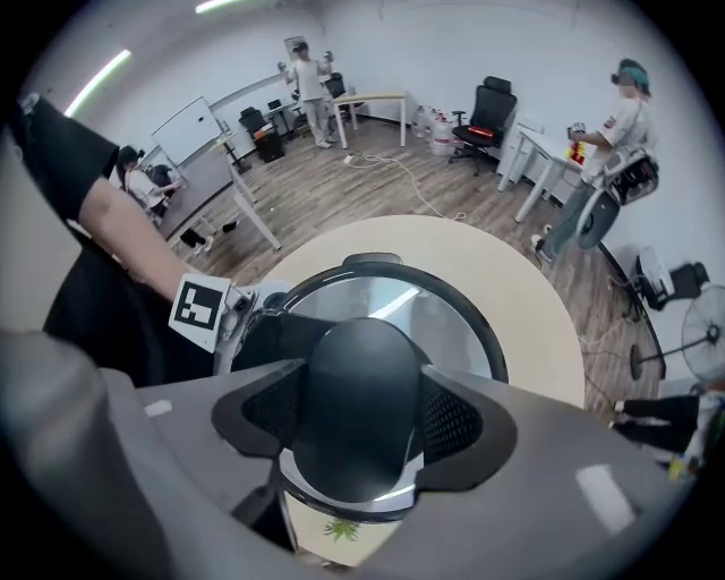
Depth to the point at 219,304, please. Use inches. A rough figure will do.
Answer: About 7 inches.
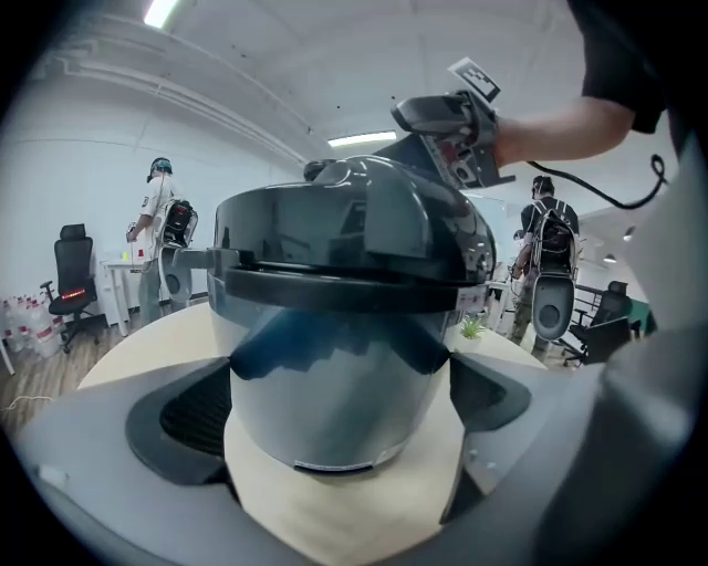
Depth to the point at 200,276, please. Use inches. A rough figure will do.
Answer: About 88 inches.
